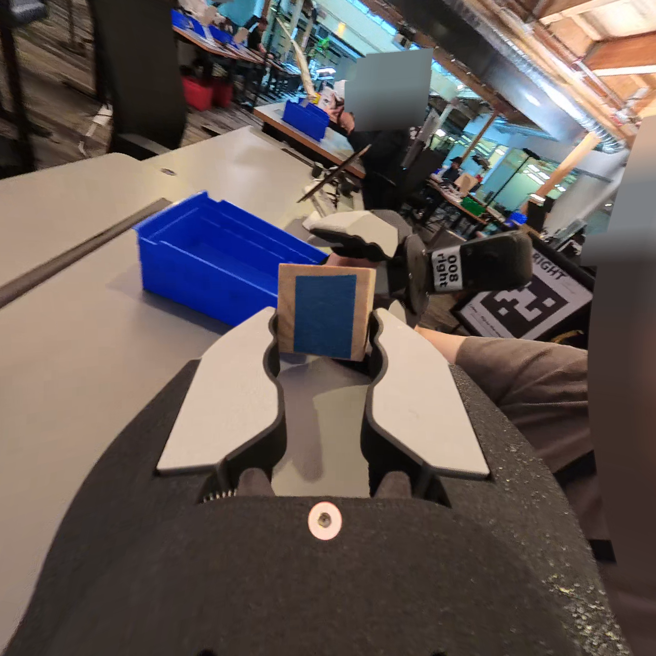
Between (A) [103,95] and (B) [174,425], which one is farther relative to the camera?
(A) [103,95]

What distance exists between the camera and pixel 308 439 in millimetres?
377

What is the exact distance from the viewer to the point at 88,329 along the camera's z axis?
13.30 inches

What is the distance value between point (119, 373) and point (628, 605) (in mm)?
543

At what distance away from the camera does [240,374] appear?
0.283 feet

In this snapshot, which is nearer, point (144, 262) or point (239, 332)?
point (239, 332)

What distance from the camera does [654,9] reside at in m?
3.220

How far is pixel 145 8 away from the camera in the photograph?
99.2 cm

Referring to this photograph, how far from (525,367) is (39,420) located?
56.7 cm

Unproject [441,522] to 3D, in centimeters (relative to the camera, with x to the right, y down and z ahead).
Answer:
(2.0, 3.5, 4.9)

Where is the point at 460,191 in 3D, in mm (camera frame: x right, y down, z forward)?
(2191, -2270, 4566)

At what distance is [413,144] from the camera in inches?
66.44

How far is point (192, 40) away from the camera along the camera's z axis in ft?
9.637

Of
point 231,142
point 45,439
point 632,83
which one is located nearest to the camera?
point 45,439

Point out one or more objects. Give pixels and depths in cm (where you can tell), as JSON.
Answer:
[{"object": "brown sleeve", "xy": [515, 386], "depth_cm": 39.4}, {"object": "wooden cube", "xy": [325, 316], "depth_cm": 11.4}, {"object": "grey table", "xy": [71, 355], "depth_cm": 30.9}, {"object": "blue bin", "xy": [213, 262]}]

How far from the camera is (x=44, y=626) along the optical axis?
0.041 meters

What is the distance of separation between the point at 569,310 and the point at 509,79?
6289 mm

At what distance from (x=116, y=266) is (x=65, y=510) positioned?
0.333 metres
